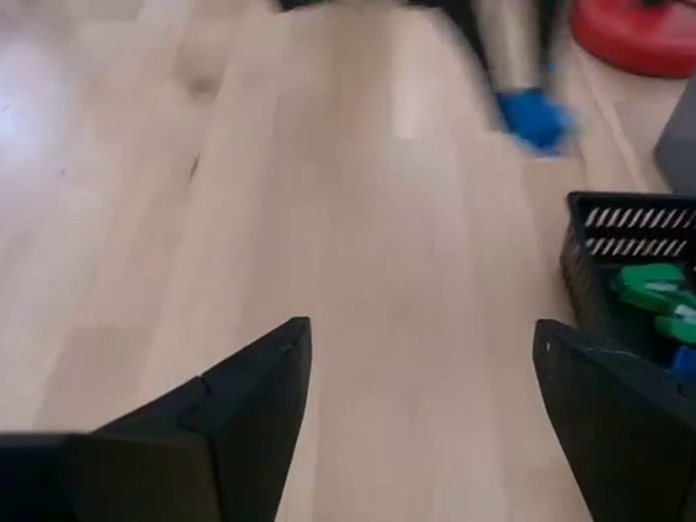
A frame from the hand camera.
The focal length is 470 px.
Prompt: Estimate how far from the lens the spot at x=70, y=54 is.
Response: ~41.6 centimetres

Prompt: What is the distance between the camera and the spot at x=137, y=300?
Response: ~28.6 centimetres

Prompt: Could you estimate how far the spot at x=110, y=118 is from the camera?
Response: ~37.2 centimetres

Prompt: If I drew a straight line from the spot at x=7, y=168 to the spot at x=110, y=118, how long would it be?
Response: ~7.7 centimetres

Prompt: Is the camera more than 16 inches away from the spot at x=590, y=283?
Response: No

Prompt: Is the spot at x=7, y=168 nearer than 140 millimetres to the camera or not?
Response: No

